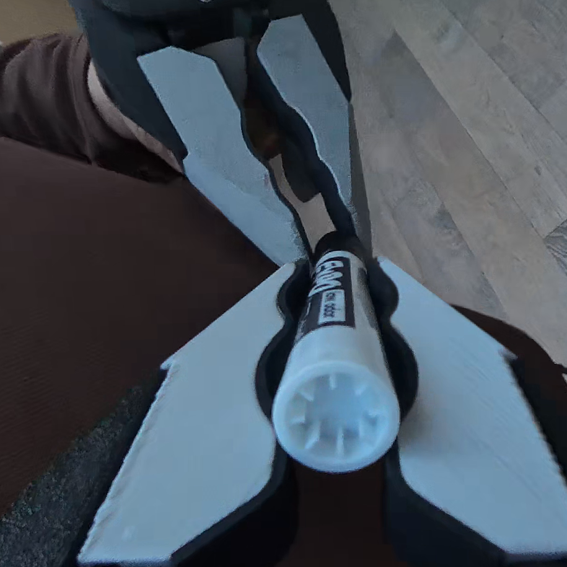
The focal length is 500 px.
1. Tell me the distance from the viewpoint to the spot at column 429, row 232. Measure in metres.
Close to 1.437 metres.
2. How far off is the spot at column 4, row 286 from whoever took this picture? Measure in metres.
I'd say 0.181 metres.
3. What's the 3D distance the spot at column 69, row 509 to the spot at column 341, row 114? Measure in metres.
Straight line: 0.164 metres.
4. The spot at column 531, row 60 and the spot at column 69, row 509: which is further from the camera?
Looks like the spot at column 531, row 60.
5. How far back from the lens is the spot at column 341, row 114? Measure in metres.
I'd say 0.193 metres.
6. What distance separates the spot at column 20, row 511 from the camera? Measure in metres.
It's about 0.071 metres away.
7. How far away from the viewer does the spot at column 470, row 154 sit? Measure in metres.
1.367 metres.
